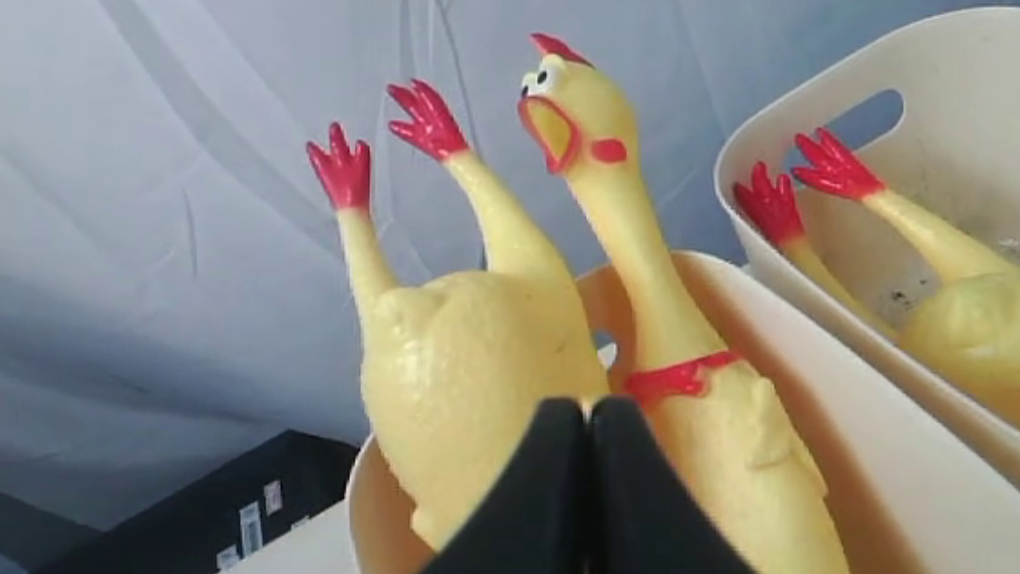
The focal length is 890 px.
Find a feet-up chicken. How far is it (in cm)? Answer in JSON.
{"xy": [478, 361], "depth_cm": 29.2}
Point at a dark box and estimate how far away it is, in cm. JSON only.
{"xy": [166, 556], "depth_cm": 84.2}
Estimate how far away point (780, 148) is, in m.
0.43
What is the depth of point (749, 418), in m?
0.32
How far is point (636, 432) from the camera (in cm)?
10.4
